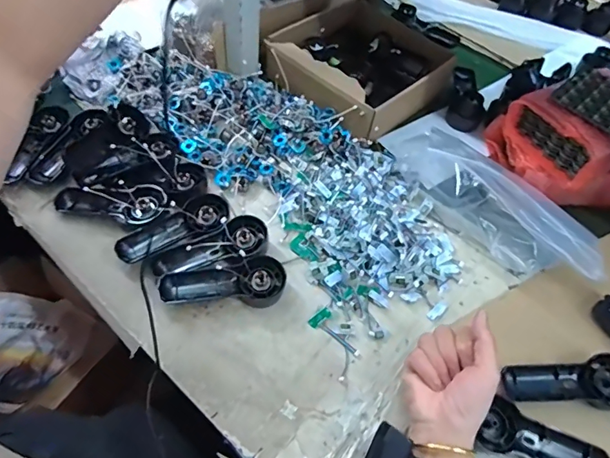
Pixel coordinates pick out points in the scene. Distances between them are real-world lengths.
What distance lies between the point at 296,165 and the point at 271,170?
40 millimetres

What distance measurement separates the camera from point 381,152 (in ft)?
2.274

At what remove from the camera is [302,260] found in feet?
1.924

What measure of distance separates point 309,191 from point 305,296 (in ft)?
0.515

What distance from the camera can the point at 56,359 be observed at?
3.035 ft

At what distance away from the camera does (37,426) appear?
435 millimetres

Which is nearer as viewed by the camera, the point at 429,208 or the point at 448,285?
the point at 448,285

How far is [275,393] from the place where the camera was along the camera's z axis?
0.492 m

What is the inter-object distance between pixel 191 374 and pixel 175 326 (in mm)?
63

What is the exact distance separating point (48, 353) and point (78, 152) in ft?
1.699

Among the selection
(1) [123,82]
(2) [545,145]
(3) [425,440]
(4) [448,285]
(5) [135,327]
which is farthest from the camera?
(1) [123,82]

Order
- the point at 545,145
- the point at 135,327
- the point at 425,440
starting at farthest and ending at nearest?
1. the point at 545,145
2. the point at 135,327
3. the point at 425,440

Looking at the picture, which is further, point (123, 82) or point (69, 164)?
point (123, 82)

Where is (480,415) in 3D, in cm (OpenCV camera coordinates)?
(16.9, 17.9, 42.4)

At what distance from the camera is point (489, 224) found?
1.935ft

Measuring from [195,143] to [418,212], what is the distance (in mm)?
350

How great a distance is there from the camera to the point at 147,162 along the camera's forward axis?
61.7 cm

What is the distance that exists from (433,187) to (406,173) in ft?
0.160

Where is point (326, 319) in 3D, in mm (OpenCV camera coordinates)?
(27, 112, 543)

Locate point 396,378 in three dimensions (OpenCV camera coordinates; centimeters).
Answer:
(10.7, 17.5, 51.3)

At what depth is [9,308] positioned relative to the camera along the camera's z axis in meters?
0.847

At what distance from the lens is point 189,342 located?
522 mm

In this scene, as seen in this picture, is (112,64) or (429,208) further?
(112,64)
